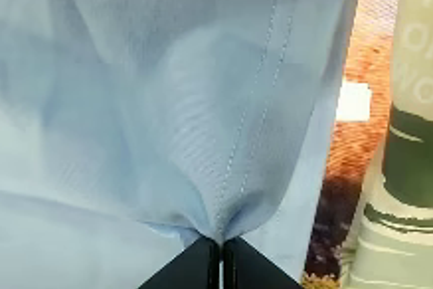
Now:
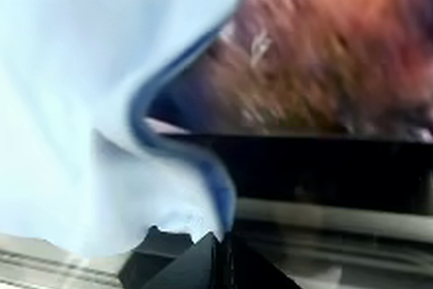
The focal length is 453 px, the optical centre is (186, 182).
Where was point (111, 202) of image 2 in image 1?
out of view
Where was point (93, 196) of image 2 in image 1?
out of view
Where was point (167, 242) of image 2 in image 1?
out of view
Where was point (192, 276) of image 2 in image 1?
on the gripper
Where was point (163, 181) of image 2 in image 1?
out of view
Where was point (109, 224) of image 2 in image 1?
out of view
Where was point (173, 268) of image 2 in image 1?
on the gripper
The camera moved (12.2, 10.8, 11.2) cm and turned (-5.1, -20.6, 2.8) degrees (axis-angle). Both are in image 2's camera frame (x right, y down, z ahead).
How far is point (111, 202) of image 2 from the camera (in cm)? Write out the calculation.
In image 1: out of view, so can't triangulate
Depth ≈ 19.0 cm
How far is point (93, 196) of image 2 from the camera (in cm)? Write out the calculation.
In image 1: out of view, so can't triangulate
Depth ≈ 19.2 cm
